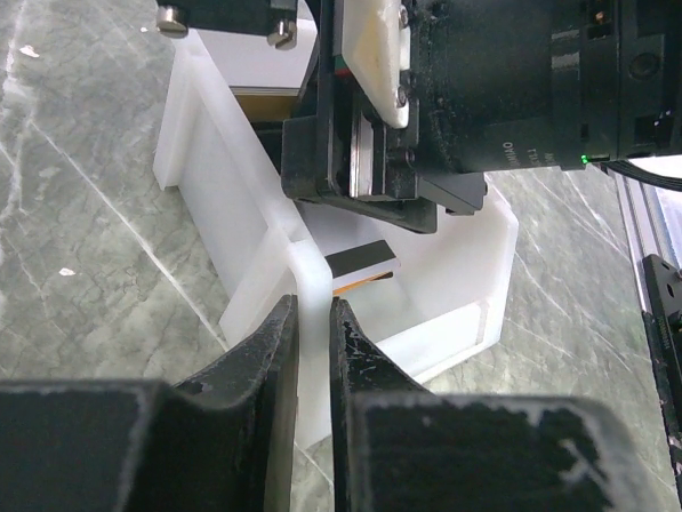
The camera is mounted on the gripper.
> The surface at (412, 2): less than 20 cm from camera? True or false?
true
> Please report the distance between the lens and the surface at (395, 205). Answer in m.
approx. 0.16 m
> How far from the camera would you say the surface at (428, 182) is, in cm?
approx. 13 cm
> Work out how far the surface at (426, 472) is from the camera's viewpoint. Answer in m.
approx. 0.03 m
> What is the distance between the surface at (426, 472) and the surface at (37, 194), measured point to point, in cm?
approx. 22 cm
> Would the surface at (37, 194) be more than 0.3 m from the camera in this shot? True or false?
false
